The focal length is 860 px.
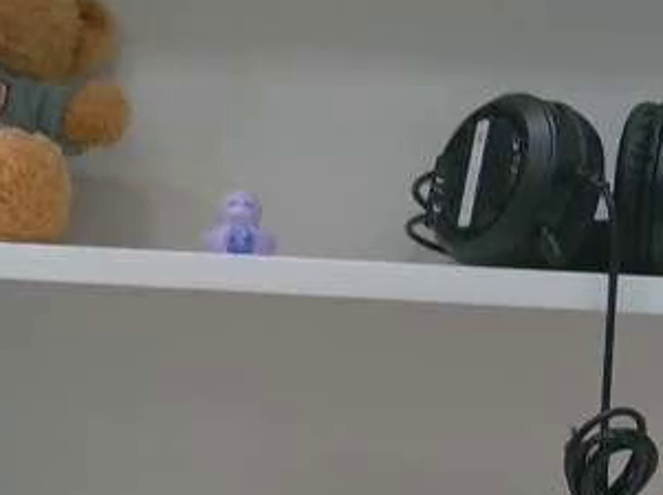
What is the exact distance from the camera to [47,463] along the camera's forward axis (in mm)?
651

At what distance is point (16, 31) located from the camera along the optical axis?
57.7 centimetres

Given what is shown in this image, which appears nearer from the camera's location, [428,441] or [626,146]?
[626,146]

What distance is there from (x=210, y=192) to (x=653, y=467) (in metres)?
0.393

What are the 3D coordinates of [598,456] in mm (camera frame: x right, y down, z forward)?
(119, 94, 384)

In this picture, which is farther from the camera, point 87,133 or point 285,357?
point 285,357

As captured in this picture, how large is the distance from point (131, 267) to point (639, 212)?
265 millimetres

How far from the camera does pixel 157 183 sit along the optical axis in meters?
0.666

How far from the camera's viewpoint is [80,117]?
57.2 centimetres

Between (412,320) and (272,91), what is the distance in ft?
0.671

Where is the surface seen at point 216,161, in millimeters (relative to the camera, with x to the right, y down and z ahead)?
(-88, -65, 668)

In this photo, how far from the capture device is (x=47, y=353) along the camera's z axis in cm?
65.6

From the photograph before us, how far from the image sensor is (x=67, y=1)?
61.6 cm

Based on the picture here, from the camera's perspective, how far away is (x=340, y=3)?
0.677 m

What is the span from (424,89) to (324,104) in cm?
7.6

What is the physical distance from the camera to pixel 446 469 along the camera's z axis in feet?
2.139

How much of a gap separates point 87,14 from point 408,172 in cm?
26.4

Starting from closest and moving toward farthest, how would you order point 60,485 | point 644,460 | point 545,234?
1. point 644,460
2. point 545,234
3. point 60,485

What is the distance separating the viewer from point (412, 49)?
67.6 centimetres

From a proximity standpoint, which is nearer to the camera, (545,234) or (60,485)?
(545,234)

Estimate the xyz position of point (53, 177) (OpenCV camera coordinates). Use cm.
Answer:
(-15.3, -3.8, 47.4)

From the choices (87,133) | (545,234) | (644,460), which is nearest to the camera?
(644,460)

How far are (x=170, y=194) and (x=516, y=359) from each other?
0.957 feet
